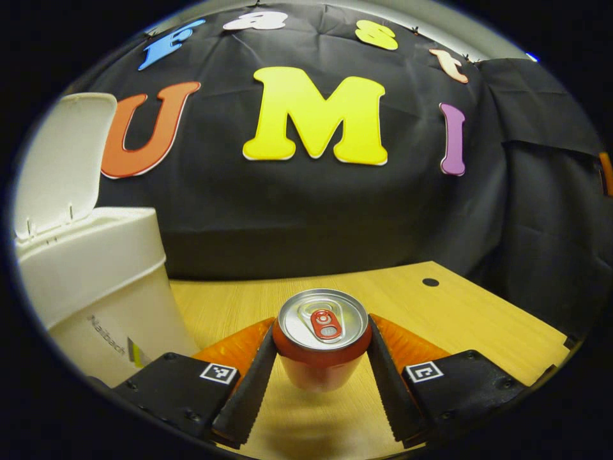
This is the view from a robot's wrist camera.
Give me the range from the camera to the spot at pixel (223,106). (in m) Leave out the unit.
0.366
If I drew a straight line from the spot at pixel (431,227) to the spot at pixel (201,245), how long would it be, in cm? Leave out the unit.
69.9
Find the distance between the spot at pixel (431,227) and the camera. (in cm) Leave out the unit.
59.9
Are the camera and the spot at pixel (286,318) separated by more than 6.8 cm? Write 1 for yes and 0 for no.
1
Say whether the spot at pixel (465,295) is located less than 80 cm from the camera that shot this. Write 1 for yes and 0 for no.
1
